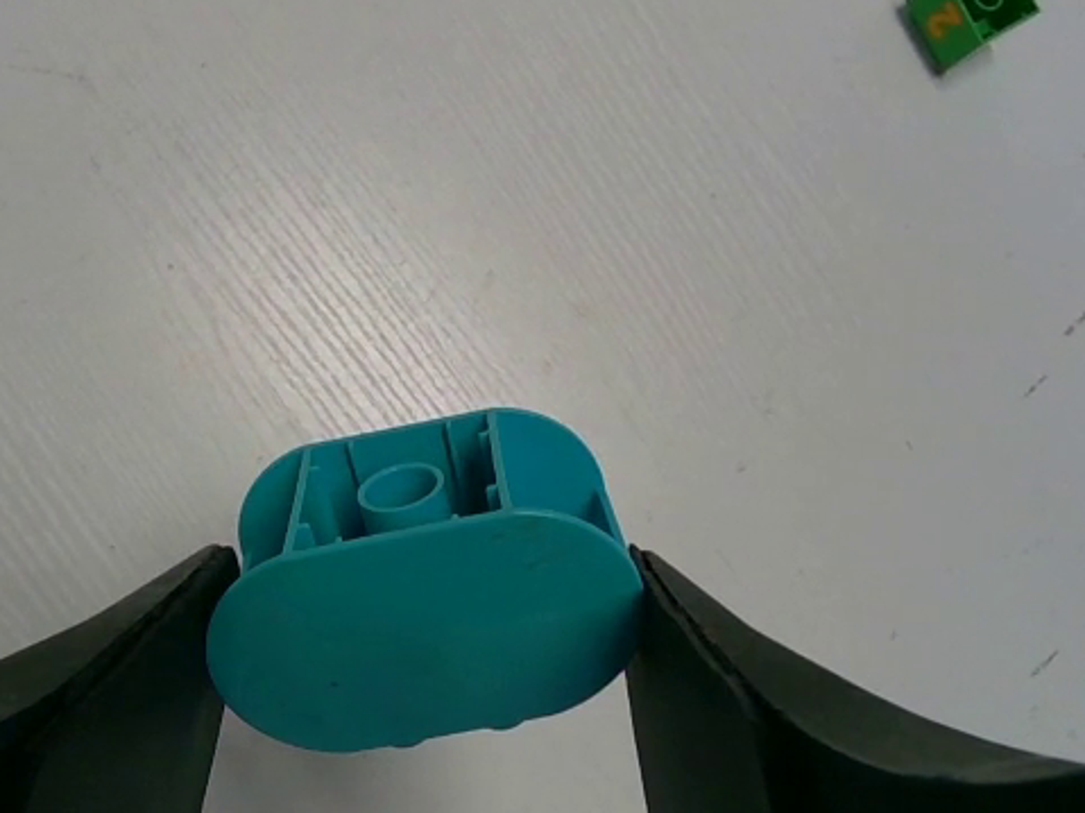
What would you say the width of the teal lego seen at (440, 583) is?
That'd be about 57 mm.

